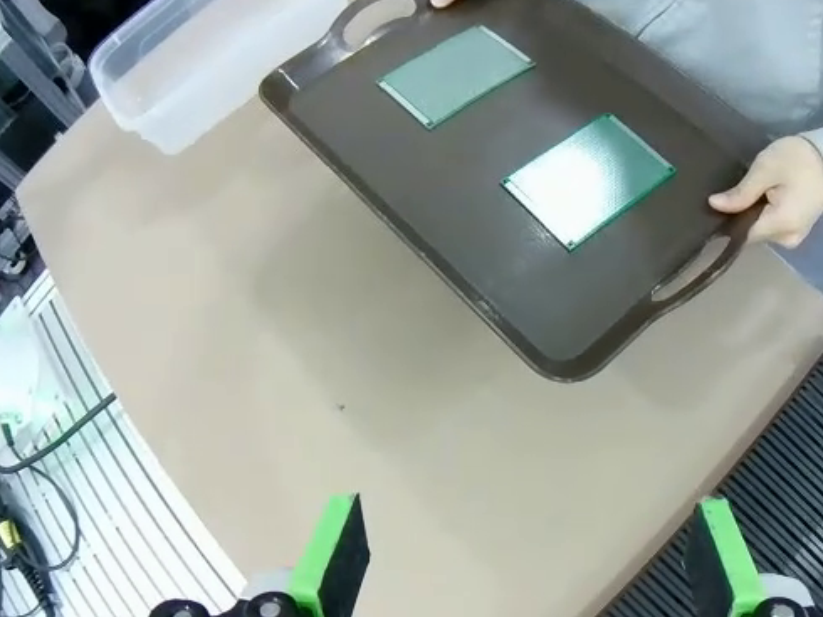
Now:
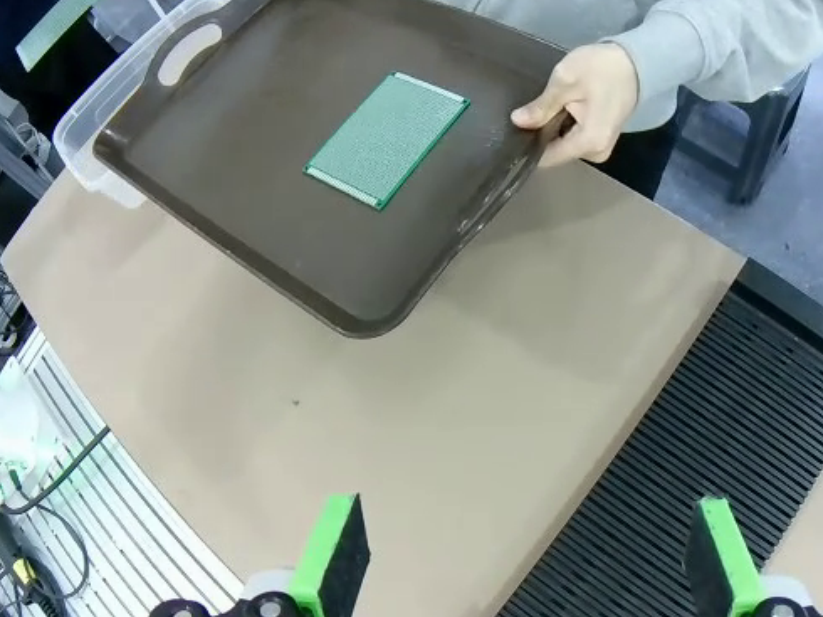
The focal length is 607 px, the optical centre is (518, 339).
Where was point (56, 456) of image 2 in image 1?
[55, 414]
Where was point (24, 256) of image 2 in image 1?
[46, 193]
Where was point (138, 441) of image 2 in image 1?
[152, 423]
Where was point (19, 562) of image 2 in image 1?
[4, 524]
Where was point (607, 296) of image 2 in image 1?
[702, 337]
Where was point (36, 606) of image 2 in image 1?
[18, 572]
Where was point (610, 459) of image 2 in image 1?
[685, 517]
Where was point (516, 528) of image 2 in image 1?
[575, 580]
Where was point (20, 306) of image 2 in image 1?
[31, 236]
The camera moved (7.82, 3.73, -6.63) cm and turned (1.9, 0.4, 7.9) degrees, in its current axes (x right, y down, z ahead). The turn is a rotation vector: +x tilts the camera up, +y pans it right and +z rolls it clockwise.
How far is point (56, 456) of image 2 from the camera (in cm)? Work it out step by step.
In image 1: (55, 414)
Lens distortion: too large to triangulate
Depth by eye ≈ 73.7 cm
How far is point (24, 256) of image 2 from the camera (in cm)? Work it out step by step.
In image 1: (46, 193)
Lens distortion: too large to triangulate
Depth by eye ≈ 70.8 cm
